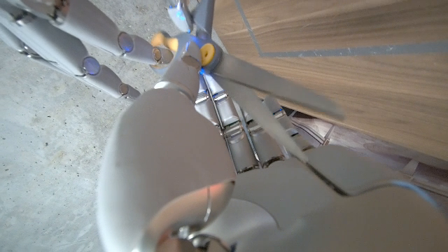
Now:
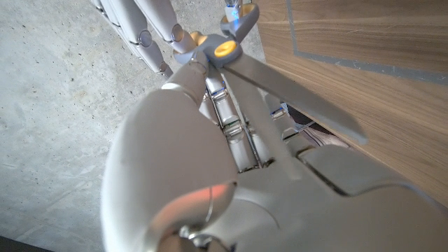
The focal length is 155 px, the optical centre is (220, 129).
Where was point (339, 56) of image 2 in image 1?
[300, 49]
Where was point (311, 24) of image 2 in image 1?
[267, 27]
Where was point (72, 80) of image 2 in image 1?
[46, 144]
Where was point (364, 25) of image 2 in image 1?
[313, 19]
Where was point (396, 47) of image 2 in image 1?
[345, 32]
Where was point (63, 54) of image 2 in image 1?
[30, 122]
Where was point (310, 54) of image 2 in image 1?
[274, 52]
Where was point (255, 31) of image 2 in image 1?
[219, 44]
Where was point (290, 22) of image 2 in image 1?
[248, 29]
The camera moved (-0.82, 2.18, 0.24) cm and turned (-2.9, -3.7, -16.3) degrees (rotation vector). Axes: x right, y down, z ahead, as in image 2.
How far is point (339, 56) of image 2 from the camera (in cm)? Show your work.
Match in image 1: (300, 49)
Lens distortion: small, but non-square pixels can throw off triangulation
Depth ≈ 38.0 cm
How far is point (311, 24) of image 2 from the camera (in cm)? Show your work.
Match in image 1: (267, 27)
Lens distortion: small, but non-square pixels can throw off triangulation
Depth ≈ 41.0 cm
